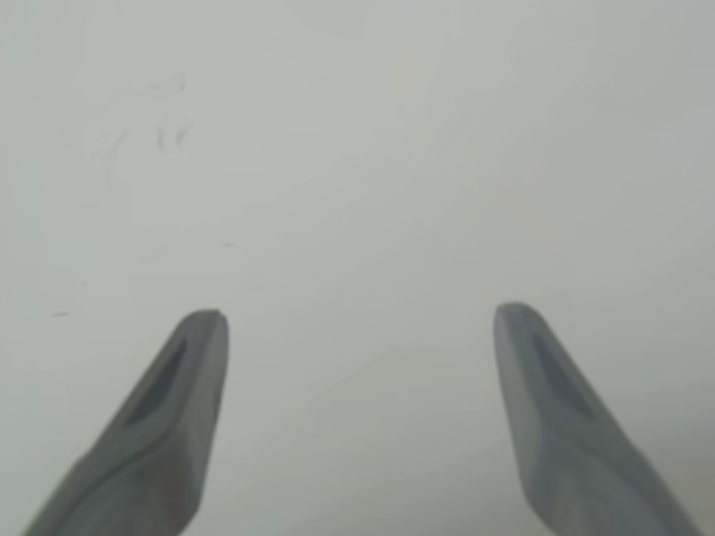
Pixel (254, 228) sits 46.3 centimeters from the camera.
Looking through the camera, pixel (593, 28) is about 45.0 centimeters away.
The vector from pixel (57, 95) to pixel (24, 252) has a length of 10.6 centimeters.
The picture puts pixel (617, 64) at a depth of 45.8 centimeters.
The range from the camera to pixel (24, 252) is 45.3 centimeters.
